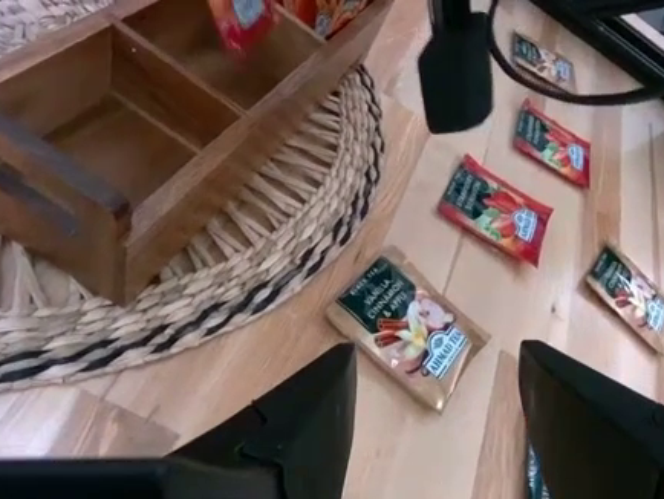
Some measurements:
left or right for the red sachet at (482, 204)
Right.
